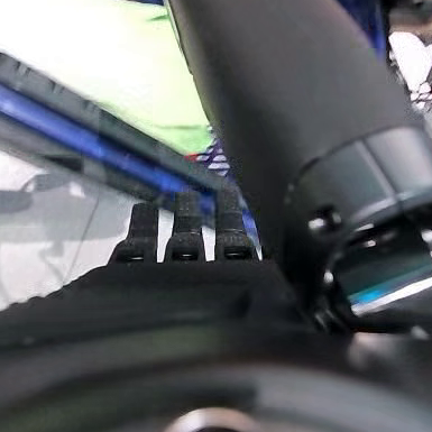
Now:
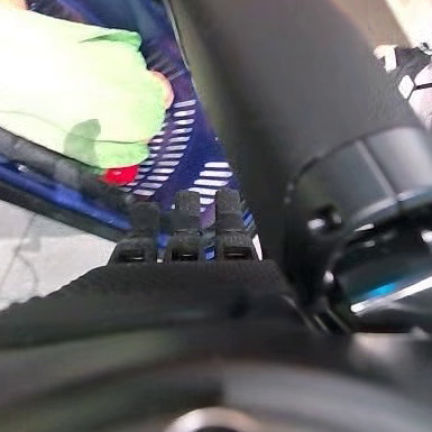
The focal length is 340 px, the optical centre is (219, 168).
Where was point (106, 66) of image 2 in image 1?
[170, 46]
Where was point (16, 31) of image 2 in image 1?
[81, 12]
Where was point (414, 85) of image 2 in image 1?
out of view
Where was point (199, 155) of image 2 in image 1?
hidden
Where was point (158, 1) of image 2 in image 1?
out of view
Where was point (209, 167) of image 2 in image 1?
hidden
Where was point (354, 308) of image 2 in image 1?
on the gripper
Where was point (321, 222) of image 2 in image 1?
on the gripper
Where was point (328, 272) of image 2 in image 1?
on the gripper
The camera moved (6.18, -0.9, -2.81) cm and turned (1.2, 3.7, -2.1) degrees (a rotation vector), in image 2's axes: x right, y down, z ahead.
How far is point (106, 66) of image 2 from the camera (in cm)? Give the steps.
In image 1: (170, 46)
Lens distortion: small
Without the rotation = (170, 46) rotated by (-1.2, -3.7, 2.1) degrees = (152, 51)
Shift in x = 152 - 106 = 46 px
Pixels from centre = 152 - 219 = -67 px
Depth = (focal length * move right - pixels from centre * move ahead) / shift = (340 * 6.18 - (-67) * (-2.81)) / 46 = (2101.2 - 188.27) / 46 = 1912.93 / 46 = 41.6 cm
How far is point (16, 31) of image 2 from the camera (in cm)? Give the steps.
In image 1: (81, 12)
Lens distortion: small
Without the rotation = (81, 12) rotated by (-1.2, -3.7, 2.1) degrees = (62, 11)
Shift in x = 62 - 16 = 46 px
Pixels from centre = 62 - 219 = -157 px
Depth = (focal length * move right - pixels from centre * move ahead) / shift = (340 * 6.18 - (-157) * (-2.81)) / 46 = (2101.2 - 441.17) / 46 = 1660.03 / 46 = 36.1 cm
